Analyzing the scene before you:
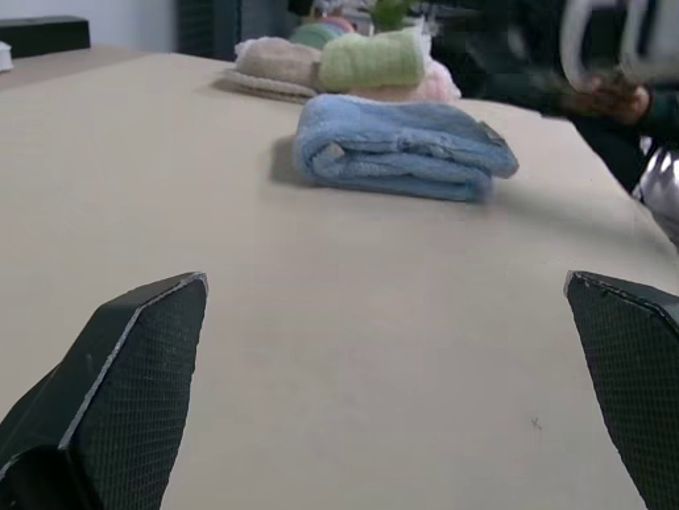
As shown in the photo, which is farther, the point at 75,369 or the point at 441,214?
the point at 441,214

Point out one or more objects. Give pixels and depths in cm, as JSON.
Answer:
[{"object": "towel", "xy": [397, 150], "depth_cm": 36.6}]

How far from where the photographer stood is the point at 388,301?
0.242 metres

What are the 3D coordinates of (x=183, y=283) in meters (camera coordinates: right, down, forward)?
(-0.028, 0.005, 0.093)

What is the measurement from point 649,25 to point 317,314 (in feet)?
0.798

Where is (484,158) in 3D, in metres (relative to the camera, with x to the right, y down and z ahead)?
(0.102, -0.068, 0.363)

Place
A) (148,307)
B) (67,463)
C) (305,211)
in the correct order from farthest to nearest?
(305,211), (148,307), (67,463)

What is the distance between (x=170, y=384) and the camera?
83mm

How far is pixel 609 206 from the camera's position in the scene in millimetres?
400

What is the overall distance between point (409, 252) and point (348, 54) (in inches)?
14.19

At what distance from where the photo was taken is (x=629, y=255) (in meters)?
0.327

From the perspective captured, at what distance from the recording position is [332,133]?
0.360 meters

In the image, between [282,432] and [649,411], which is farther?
[282,432]

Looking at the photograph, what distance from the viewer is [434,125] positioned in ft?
1.303

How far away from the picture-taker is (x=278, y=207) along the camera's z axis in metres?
0.326

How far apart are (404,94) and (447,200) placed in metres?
0.269

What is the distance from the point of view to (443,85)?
1.978 ft

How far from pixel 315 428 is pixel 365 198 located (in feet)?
0.700
